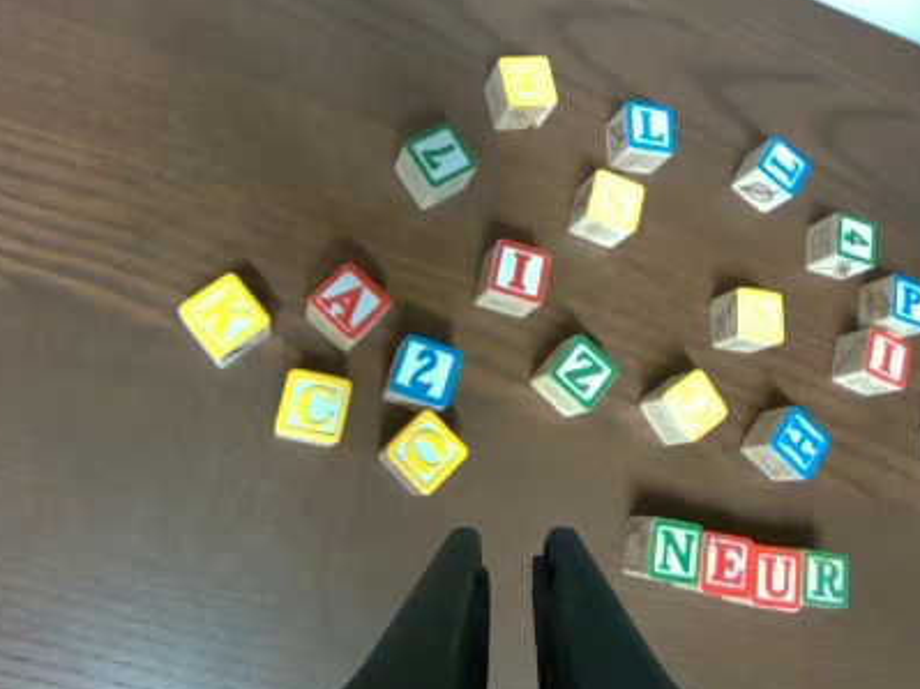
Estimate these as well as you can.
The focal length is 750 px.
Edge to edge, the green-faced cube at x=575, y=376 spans 4 cm.
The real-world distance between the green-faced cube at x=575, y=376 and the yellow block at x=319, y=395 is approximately 13 cm.
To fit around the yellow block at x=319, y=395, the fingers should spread 3 cm.
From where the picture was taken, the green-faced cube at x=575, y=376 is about 39 cm away.
